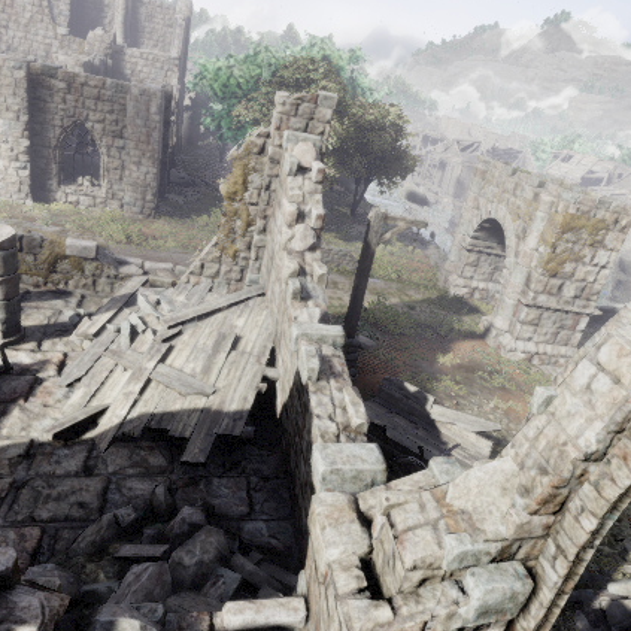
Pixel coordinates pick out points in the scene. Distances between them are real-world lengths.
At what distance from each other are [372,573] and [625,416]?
2.41 m

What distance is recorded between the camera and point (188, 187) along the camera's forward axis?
107 ft

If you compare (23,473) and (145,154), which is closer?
(23,473)

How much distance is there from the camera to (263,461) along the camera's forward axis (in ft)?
27.0

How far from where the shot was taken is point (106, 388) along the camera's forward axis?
29.7ft

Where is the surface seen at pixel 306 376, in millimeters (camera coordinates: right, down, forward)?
(-96, 825, 6707)

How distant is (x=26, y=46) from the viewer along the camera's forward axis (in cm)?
3607

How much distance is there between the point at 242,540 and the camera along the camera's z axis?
649cm

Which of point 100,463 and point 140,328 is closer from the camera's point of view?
point 100,463

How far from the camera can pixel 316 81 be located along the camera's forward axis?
72.2 feet

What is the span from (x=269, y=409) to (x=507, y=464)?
20.7ft

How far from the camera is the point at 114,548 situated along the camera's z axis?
6269mm

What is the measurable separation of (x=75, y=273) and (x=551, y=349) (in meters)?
15.0

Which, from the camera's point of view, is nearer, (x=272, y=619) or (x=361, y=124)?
(x=272, y=619)

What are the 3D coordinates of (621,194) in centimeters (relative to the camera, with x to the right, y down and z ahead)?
(3693, -1463, 5337)

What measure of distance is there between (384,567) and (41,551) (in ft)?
15.1

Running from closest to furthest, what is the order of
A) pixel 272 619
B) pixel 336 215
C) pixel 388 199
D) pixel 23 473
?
pixel 272 619
pixel 23 473
pixel 336 215
pixel 388 199

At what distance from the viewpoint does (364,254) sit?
11870 millimetres

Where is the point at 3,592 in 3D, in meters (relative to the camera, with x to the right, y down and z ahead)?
(-2.22, 1.98, 3.82)

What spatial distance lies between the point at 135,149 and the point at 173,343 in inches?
600

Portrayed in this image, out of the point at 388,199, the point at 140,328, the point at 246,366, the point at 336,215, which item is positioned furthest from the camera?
the point at 388,199

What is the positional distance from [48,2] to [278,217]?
36.6 m

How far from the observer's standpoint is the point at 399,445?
9380 millimetres
